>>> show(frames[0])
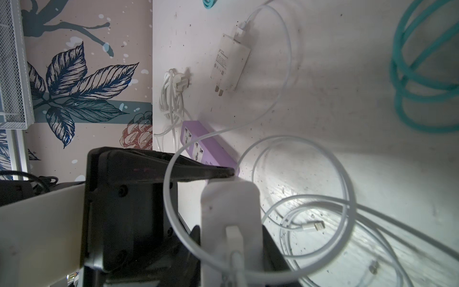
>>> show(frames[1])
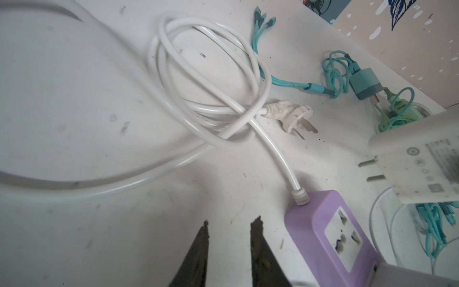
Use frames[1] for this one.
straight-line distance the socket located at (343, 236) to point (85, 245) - 0.186m
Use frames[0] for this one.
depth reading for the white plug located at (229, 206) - 0.073m
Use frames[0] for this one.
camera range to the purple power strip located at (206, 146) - 0.265m
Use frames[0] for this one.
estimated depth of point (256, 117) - 0.215m
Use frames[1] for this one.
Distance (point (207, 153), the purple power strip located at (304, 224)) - 0.098m
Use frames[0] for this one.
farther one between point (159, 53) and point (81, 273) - Point (159, 53)
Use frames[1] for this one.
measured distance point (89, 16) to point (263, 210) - 0.208m
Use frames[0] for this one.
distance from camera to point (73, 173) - 0.585m
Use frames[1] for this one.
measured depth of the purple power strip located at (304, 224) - 0.134m
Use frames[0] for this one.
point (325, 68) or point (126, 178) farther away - Point (325, 68)
